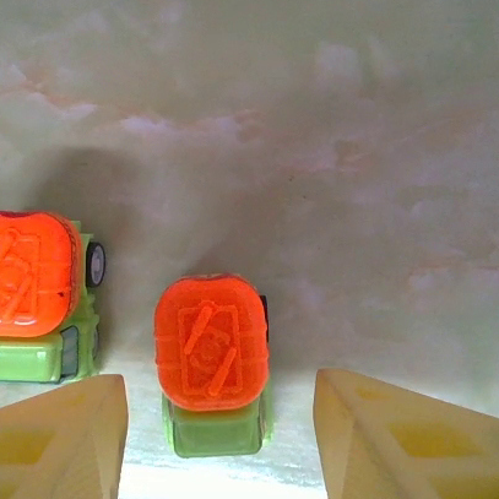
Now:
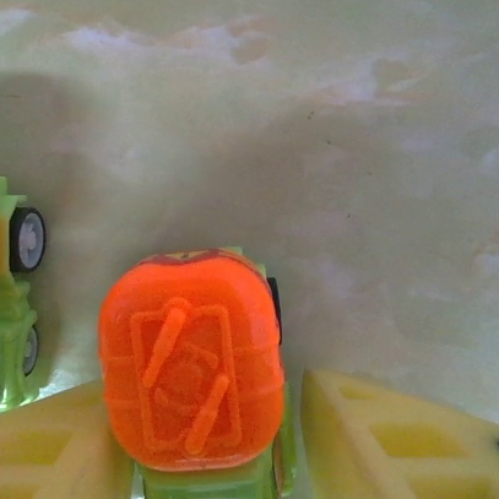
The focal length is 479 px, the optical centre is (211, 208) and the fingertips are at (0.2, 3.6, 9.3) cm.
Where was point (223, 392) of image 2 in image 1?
[232, 358]
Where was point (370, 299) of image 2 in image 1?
[334, 308]
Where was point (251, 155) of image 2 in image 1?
[250, 206]
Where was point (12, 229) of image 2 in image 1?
[87, 257]
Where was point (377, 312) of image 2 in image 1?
[338, 316]
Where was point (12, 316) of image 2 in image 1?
[85, 317]
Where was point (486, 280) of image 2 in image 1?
[415, 294]
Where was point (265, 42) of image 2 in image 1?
[259, 127]
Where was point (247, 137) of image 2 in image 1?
[246, 194]
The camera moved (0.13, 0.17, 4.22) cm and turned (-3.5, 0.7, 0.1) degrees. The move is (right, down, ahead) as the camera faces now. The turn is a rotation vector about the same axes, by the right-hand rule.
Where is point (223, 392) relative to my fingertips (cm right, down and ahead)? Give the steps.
In image 1: (232, 358)
Lens distortion: small
With the camera's turn undone = (232, 358) rotated by (3.5, -0.7, -0.1) degrees = (226, 326)
Parallax in y = 326 − 392 = -66 px
Pixels from centre = 326 − 208 = 118 px
Depth = (focal length × move down − pixels from centre × move ahead) / parallax = (479 × 0.17 − 118 × 4.22) / (-66) = (81.43 − 497.96) / (-66) = -416.53 / (-66) = 6.3 cm
Right of the camera = (x − centre x) × depth / focal length = (223 − 211) × 6.3 / 479 = 0.2 cm
Down from the camera = (y − centre y) × depth / focal length = (392 − 208) × 6.3 / 479 = 2.4 cm
From the fingertips = (right, down, depth) − fingertips = (0.2, 2.4, 6.3) − (0.2, 3.6, 9.3) = (0.0, -1.2, -3.0) cm
Between the fingers? no
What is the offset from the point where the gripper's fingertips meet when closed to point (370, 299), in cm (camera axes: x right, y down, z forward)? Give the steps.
In image 1: (334, 308)
Lens distortion: small
With the camera's turn undone = (334, 308) rotated by (3.5, -0.7, -0.1) degrees = (327, 277)
Parallax in x = 327 − 370 = -43 px
Pixels from centre = 327 − 211 = 116 px
Depth = (focal length × move right − pixels from centre × move ahead) / parallax = (479 × 0.13 − 116 × 4.22) / (-43) = (62.27 − 489.52) / (-43) = -427.25 / (-43) = 9.9 cm
Right of the camera = (x − centre x) × depth / focal length = (370 − 211) × 9.9 / 479 = 3.3 cm
Down from the camera = (y − centre y) × depth / focal length = (299 − 208) × 9.9 / 479 = 1.9 cm
From the fingertips = (right, down, depth) − fingertips = (3.3, 1.9, 9.9) − (0.2, 3.6, 9.3) = (3.1, -1.7, 0.6) cm
Between the fingers? maybe
